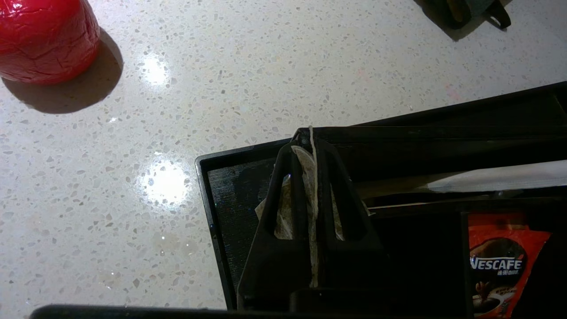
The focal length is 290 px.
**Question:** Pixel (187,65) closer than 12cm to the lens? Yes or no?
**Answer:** No.

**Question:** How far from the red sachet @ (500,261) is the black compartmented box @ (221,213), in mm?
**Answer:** They're about 174mm apart.

